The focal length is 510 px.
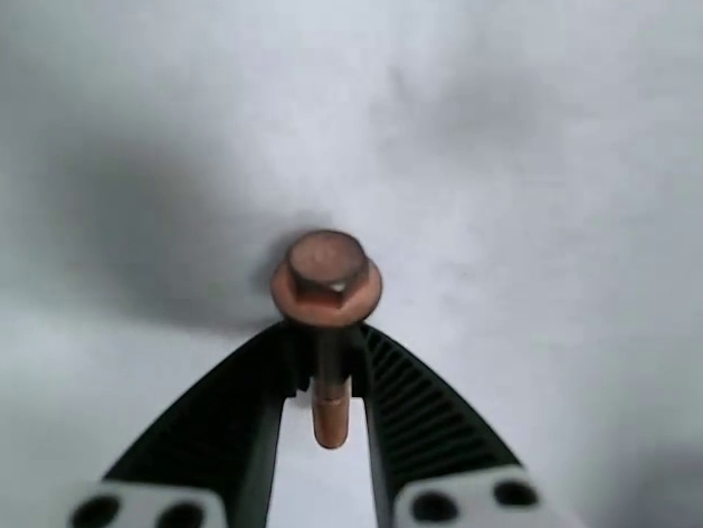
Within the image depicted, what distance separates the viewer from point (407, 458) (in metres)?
0.084

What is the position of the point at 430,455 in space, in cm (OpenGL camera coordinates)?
(1.3, -3.1, -8.4)

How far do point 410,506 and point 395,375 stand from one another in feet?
0.113

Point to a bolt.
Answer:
(325, 273)

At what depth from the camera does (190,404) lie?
9.5 centimetres

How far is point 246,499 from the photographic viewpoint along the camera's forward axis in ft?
0.264

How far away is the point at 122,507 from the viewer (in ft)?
0.234

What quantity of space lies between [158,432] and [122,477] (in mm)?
10

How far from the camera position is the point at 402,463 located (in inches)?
3.27

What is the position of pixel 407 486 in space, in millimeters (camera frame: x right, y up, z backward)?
(8, -34, -78)

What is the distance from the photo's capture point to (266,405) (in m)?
0.099

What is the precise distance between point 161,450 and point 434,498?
1.76 inches

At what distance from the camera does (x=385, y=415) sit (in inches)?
3.74

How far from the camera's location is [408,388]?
0.330 ft
